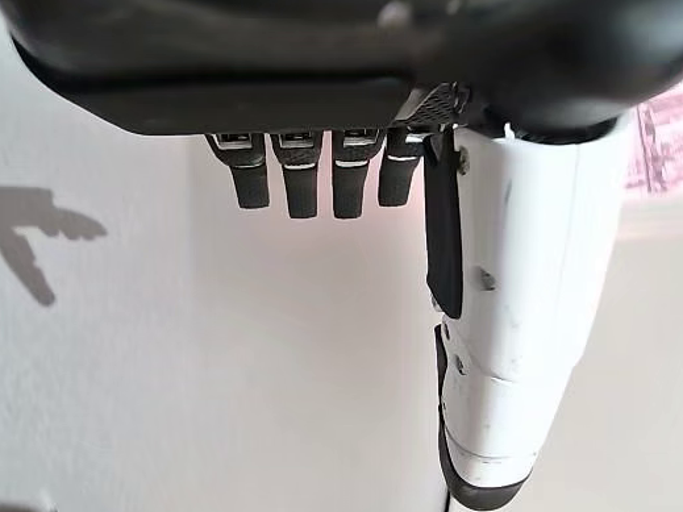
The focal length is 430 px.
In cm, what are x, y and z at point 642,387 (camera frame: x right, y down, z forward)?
(88.6, 38.6, 130.9)

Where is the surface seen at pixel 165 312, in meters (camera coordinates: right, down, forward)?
(-0.273, 0.087, 0.654)

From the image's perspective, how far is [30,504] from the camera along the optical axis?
1.653 ft

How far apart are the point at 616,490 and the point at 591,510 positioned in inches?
3.46

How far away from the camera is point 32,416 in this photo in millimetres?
508

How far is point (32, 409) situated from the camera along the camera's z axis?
0.508m

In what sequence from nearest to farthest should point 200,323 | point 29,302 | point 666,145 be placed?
point 29,302
point 200,323
point 666,145

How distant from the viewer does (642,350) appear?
4.428 feet

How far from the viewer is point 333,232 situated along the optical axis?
1014 mm

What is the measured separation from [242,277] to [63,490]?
395 mm

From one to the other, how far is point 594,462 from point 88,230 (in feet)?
4.588

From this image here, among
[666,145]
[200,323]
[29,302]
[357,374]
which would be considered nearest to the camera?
[29,302]

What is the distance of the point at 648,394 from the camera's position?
51.22 inches

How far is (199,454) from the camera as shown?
69.9 centimetres

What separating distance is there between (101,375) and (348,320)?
1.925ft

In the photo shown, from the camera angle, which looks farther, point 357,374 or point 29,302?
point 357,374

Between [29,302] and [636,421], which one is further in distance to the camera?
[636,421]

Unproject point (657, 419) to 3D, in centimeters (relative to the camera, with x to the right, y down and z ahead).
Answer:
(89.9, 46.4, 127.0)

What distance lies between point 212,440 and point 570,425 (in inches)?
42.19

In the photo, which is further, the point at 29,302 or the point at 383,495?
the point at 383,495

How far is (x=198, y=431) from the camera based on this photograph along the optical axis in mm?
700

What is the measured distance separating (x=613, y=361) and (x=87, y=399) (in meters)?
1.412

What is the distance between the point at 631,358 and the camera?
1346mm
